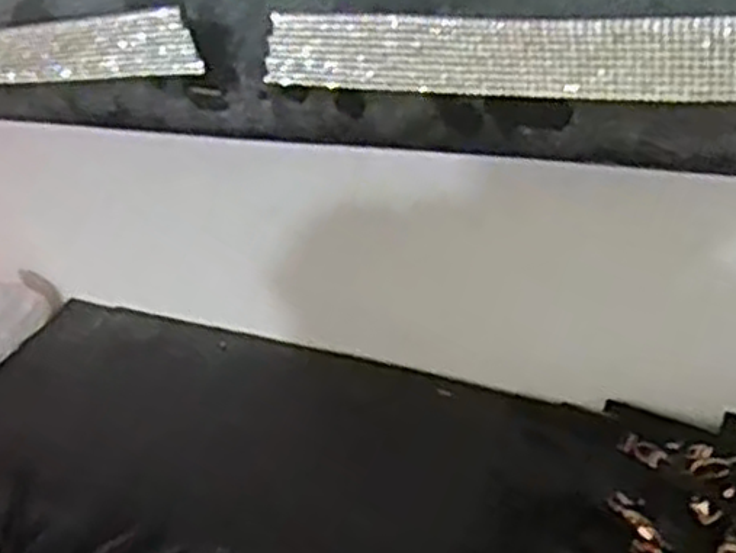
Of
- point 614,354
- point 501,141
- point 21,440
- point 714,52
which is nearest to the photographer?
point 714,52

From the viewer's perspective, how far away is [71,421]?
2.495ft

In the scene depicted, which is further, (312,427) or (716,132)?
(312,427)

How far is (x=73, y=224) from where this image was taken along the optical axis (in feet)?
3.10

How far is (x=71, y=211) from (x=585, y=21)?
78.6 centimetres

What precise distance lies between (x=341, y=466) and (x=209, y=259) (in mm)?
237

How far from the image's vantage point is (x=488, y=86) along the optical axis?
0.25m

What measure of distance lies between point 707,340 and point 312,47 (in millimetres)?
423

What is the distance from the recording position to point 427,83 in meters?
0.25

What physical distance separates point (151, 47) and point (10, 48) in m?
0.06

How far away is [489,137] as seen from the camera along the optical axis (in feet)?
0.84

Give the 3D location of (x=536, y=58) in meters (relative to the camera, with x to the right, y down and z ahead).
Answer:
(0.041, -0.053, 0.235)

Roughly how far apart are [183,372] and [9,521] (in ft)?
0.55

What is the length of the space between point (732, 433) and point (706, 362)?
52 mm

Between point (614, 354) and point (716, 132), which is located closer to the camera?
point (716, 132)

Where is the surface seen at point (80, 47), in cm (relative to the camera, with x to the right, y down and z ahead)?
(-9.0, -7.2, 30.9)

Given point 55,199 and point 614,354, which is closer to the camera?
point 614,354

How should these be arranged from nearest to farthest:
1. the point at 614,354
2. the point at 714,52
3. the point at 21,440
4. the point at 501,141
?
the point at 714,52 < the point at 501,141 < the point at 614,354 < the point at 21,440

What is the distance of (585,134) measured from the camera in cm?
24.2

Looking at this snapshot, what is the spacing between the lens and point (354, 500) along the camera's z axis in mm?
824

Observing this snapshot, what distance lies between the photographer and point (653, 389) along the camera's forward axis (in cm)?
64.6

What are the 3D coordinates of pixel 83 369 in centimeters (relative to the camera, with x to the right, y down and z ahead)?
(-23.5, 7.6, 82.1)

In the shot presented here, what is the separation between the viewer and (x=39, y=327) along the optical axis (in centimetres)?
88.8
